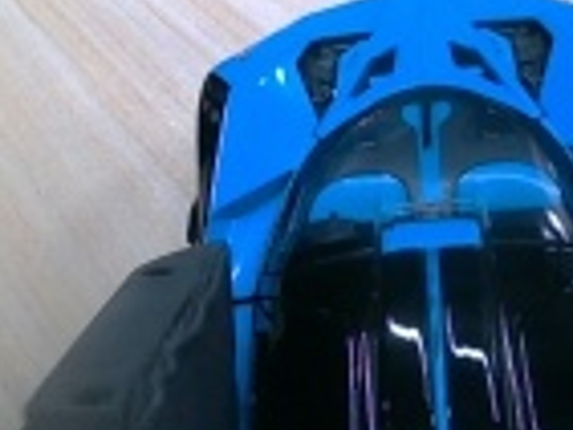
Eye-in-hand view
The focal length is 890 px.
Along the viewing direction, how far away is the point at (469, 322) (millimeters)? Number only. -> 93
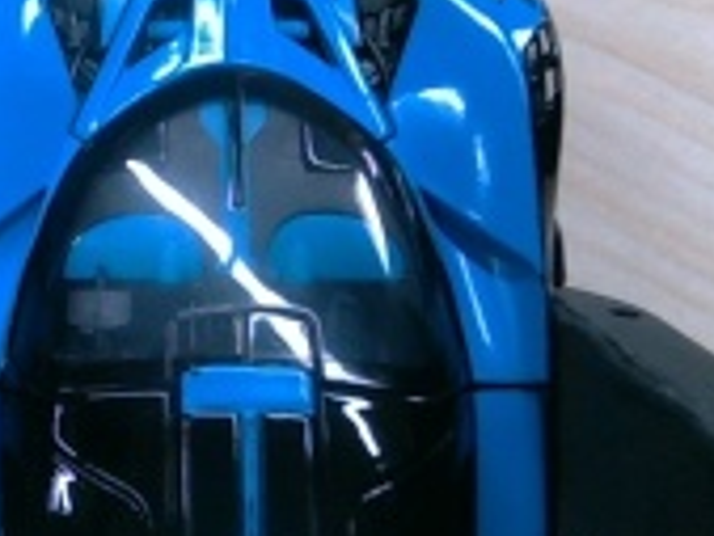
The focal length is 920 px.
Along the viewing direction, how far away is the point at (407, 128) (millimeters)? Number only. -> 85
